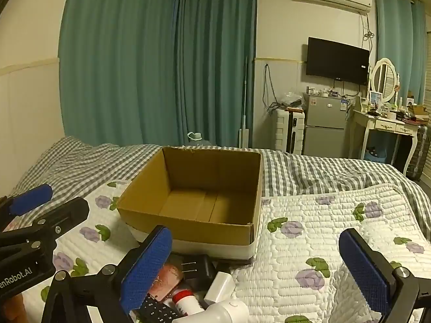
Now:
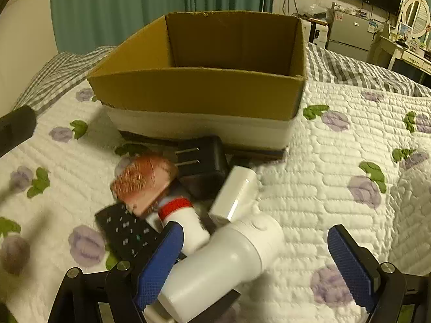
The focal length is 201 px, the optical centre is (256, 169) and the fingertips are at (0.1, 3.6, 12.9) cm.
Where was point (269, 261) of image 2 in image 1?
out of view
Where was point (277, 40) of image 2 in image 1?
[246, 171]
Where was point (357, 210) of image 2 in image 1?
[303, 292]
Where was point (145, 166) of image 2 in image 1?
[159, 270]
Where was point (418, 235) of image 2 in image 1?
[347, 303]
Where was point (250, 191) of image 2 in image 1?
[229, 286]
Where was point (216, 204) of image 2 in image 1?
[208, 294]
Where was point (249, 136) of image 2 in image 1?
[227, 253]
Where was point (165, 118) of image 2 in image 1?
[172, 241]
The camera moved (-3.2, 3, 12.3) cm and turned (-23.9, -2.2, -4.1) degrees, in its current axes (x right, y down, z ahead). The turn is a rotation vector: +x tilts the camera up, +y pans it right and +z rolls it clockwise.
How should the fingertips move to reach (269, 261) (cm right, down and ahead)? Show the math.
Same point in image 1: out of view, so can't triangulate
Depth: about 12.9 cm
Right of the camera: about 0.9 cm
Down from the camera: about 6.4 cm
Offset = (right, down, depth) - fingertips = (0.9, 6.4, 12.9) - (0.1, 3.6, 12.9) = (0.8, 2.8, 0.0) cm
Between the fingers? no
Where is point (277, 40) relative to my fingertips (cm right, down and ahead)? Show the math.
Same point in image 1: (246, 171)
Lens distortion: too large to triangulate
Depth: about 26.0 cm
Right of the camera: about 3.1 cm
Down from the camera: about -19.7 cm
Offset = (right, down, depth) - fingertips = (3.1, -19.7, 26.0) - (0.1, 3.6, 12.9) = (3.0, -23.3, 13.1) cm
Between the fingers? no
